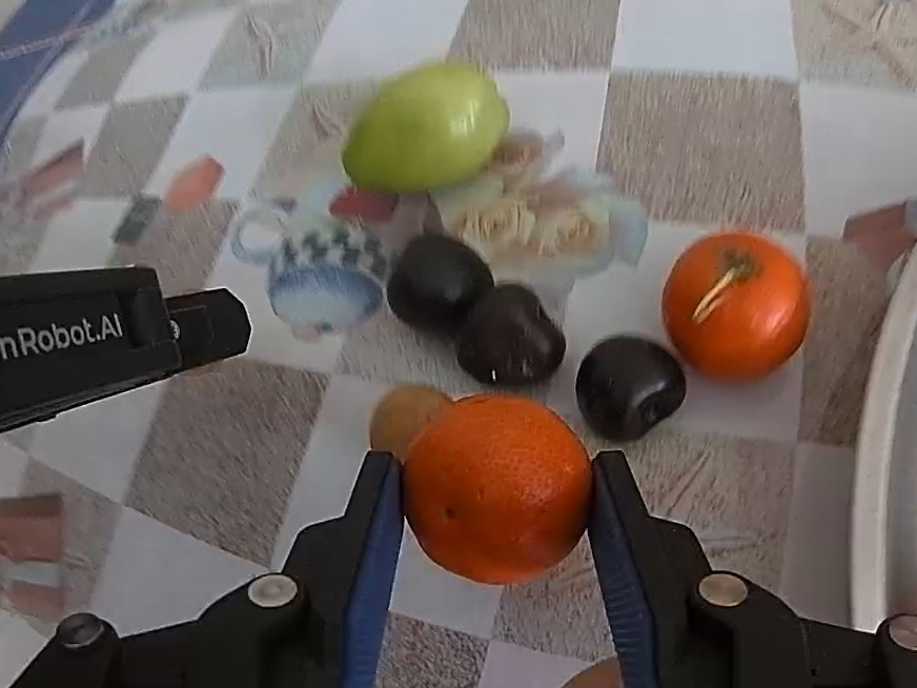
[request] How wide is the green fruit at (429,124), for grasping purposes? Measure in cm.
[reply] It's about 3.8 cm across.
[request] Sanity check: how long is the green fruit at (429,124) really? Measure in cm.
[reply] I'd guess 5.3 cm.
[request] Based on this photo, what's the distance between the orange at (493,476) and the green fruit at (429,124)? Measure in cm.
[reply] Just about 11.6 cm.
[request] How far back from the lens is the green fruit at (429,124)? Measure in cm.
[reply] The green fruit at (429,124) sits about 18.8 cm away.
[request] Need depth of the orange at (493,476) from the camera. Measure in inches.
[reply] About 4.3 in from the camera.
